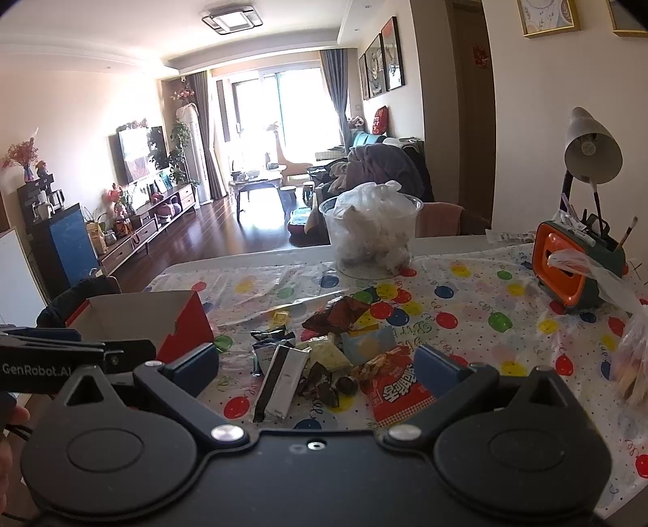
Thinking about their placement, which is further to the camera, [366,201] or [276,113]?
[276,113]

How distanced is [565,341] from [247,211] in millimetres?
3935

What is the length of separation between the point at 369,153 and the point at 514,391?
218.1cm

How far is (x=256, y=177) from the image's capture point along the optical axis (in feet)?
12.144

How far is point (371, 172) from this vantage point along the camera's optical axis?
1.962 m

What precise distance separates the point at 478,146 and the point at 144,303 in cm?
242.5

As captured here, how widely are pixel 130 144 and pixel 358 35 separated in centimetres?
330.8

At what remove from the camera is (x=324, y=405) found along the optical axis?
375 mm

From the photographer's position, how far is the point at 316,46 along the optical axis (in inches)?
135.62

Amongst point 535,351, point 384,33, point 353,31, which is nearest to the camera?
point 535,351

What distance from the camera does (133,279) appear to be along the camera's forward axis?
257.8cm

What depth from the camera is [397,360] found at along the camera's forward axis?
1.261 feet

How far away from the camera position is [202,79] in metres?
3.909

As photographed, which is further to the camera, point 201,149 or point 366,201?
point 201,149

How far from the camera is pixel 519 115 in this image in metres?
0.850

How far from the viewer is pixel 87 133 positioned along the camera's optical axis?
86.68 inches

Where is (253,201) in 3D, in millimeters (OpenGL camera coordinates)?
(-881, 1018, -3982)

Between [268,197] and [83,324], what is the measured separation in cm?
378.0

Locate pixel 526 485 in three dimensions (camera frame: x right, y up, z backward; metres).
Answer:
(0.037, -0.037, -0.034)

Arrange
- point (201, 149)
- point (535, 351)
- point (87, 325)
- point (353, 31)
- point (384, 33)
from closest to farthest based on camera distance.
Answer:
point (535, 351) < point (87, 325) < point (384, 33) < point (353, 31) < point (201, 149)

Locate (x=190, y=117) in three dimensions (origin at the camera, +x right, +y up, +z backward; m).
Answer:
(-2.002, 2.492, -3.976)

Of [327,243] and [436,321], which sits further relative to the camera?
[327,243]

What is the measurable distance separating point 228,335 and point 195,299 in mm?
102
